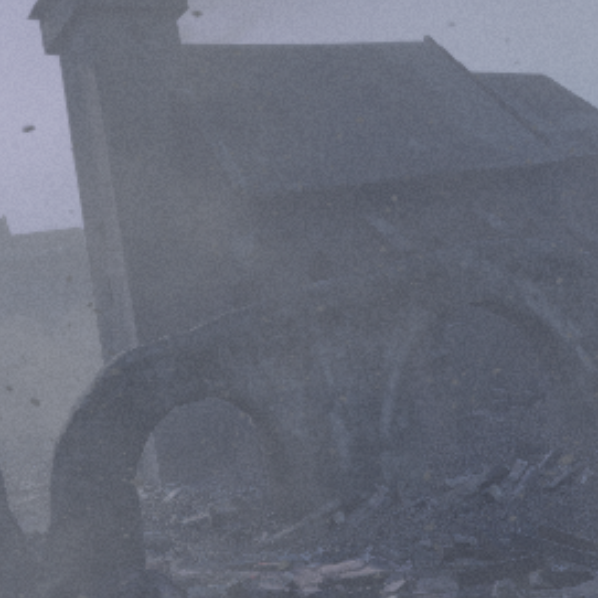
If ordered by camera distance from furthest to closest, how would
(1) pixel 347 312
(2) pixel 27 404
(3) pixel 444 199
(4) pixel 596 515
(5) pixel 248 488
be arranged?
(2) pixel 27 404 → (3) pixel 444 199 → (5) pixel 248 488 → (1) pixel 347 312 → (4) pixel 596 515

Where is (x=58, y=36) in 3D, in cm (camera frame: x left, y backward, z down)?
(780, -2090, -846)

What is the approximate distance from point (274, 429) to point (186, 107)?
1035 centimetres

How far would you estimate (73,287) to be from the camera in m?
42.2

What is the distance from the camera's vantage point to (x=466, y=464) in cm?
1696

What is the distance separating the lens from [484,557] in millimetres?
12397

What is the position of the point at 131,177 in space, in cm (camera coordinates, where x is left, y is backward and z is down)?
(491, -1987, -355)

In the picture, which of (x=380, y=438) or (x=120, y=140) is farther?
(x=120, y=140)

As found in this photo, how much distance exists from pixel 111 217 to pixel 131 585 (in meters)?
10.9

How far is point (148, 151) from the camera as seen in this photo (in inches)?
797

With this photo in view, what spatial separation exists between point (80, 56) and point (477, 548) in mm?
16567

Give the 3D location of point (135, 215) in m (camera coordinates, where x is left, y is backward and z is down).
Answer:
(4.74, -19.87, -2.45)

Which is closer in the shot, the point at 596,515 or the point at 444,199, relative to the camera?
the point at 596,515

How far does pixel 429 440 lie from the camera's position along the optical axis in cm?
1990

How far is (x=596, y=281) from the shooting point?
19.1 m

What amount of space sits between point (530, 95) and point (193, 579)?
962 inches

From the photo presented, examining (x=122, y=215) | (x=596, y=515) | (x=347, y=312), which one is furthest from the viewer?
(x=122, y=215)

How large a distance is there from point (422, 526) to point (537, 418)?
6.97 meters

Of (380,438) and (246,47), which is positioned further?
(246,47)

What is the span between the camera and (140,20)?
20395mm

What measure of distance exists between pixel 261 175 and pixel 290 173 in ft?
3.13

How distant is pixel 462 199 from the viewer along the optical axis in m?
23.5

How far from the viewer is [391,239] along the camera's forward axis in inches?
811
